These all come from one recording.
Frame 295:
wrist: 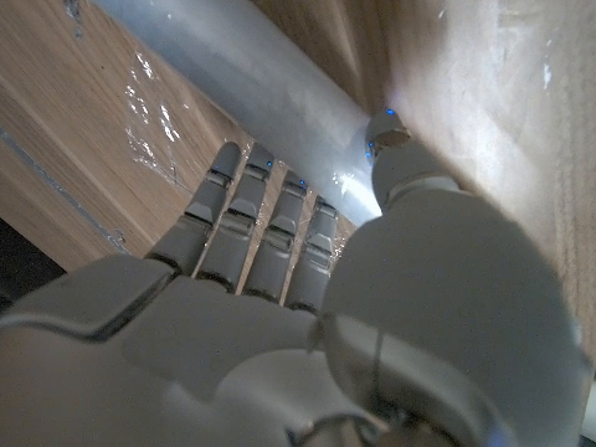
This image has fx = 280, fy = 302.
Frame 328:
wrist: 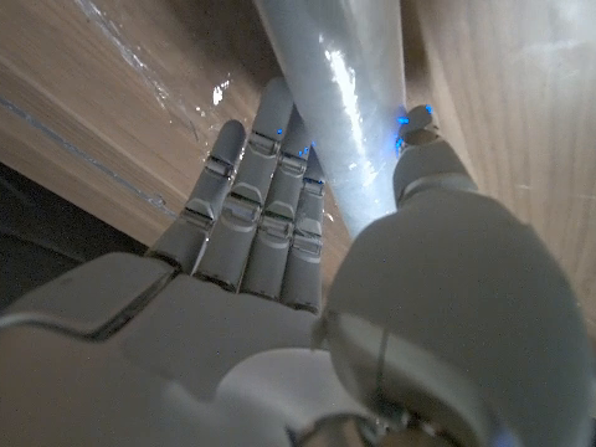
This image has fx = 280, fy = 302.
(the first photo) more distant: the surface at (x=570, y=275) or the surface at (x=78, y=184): the surface at (x=78, y=184)
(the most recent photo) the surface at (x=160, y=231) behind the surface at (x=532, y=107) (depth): 33.7 cm
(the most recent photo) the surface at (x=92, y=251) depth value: 53.0 cm
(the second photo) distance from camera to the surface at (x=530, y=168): 15.7 cm
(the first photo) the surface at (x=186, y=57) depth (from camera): 11.6 cm
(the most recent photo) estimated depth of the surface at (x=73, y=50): 18.4 cm
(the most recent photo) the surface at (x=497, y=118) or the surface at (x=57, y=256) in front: the surface at (x=497, y=118)
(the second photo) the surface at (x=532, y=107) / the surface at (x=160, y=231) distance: 48.6 cm
